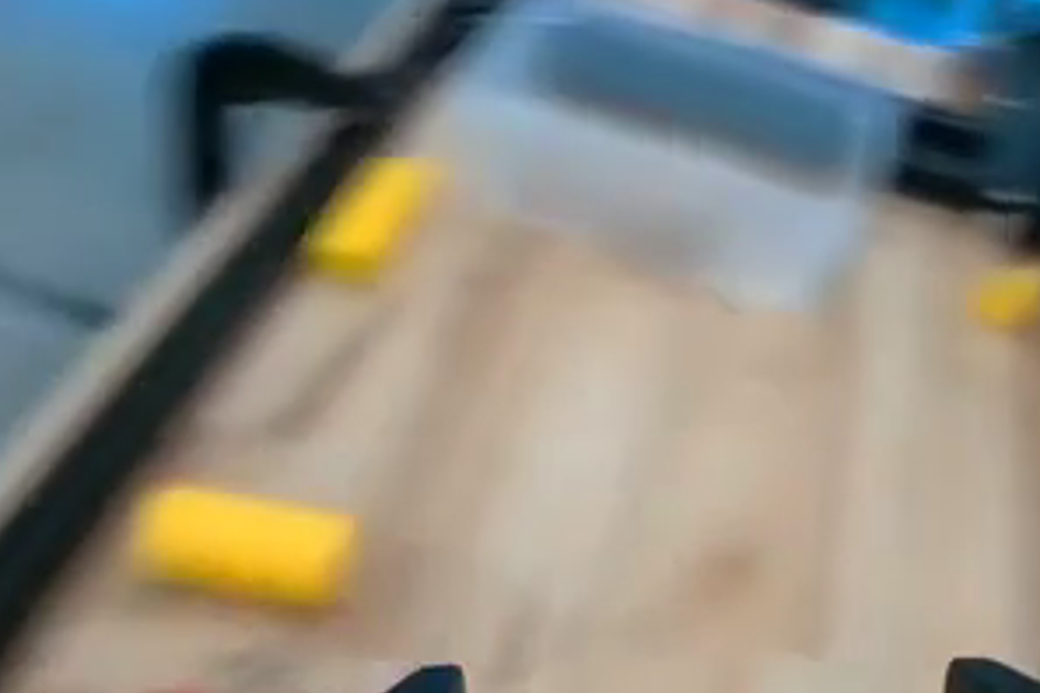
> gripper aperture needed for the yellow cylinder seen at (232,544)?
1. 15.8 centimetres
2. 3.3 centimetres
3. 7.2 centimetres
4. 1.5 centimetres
2
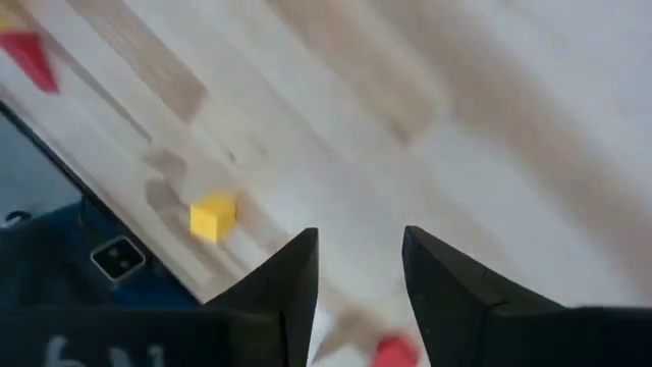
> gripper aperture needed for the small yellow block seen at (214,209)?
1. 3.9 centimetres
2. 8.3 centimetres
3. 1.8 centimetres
1
